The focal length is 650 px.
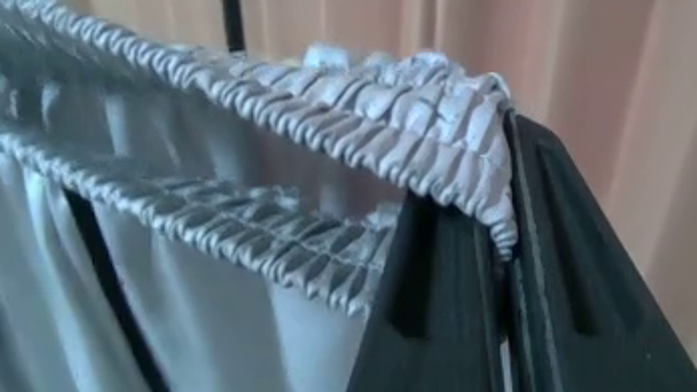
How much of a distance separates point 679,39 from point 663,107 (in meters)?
0.087

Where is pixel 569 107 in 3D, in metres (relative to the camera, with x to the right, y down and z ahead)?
(0.274, -0.108, 0.770)

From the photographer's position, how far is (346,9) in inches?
35.53

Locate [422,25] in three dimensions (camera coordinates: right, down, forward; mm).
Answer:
(103, -229, 859)

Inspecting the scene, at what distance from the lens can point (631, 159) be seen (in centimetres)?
77.9

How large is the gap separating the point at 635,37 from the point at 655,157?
0.160m

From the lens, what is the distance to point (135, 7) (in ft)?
4.235

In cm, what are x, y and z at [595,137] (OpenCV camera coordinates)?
(31.1, -7.2, 77.9)

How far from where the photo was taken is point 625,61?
27.67 inches

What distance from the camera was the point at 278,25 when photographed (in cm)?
106.7

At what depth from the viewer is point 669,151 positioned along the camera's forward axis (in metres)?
0.737

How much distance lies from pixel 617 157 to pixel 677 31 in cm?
18.7

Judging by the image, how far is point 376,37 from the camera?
0.924 metres

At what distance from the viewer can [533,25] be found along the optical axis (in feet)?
2.499

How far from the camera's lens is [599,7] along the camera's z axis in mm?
666
